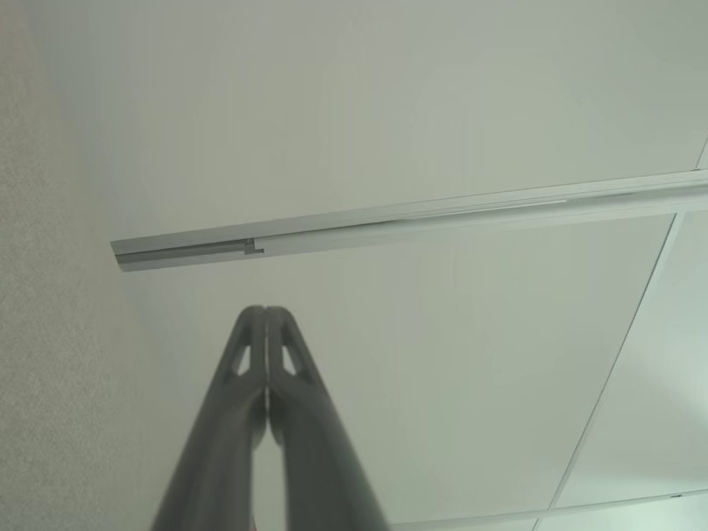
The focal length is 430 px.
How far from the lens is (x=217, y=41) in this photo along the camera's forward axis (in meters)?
0.57

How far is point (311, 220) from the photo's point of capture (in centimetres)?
74.5

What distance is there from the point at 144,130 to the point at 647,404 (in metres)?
1.31

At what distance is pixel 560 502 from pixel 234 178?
1.38m

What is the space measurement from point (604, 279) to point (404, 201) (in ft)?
1.52

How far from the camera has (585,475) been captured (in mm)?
1317

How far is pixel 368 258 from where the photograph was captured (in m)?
0.81

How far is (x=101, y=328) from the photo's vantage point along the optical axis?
32.3 centimetres

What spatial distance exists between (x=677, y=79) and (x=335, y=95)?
0.53 metres

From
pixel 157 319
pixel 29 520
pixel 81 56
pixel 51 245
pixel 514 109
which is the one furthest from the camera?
pixel 157 319

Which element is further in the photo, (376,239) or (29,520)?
(376,239)

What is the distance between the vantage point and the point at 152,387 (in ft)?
1.43

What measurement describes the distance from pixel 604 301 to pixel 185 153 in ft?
2.86

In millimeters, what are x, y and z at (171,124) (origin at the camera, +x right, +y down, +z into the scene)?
(-269, -211, 611)

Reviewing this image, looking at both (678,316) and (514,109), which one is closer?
(514,109)

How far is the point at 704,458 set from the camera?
4.528ft

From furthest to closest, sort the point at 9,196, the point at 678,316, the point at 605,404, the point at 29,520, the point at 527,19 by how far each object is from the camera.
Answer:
the point at 605,404, the point at 678,316, the point at 527,19, the point at 9,196, the point at 29,520

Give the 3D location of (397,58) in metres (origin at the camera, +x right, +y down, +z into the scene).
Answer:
(0.058, -0.293, 0.642)

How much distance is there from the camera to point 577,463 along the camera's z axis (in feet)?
4.18

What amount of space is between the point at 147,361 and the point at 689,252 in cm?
101.6

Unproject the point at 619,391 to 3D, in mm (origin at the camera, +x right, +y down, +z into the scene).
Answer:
(633, 306, 1138)

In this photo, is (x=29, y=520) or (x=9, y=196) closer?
(x=29, y=520)

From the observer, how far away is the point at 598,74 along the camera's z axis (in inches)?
28.28
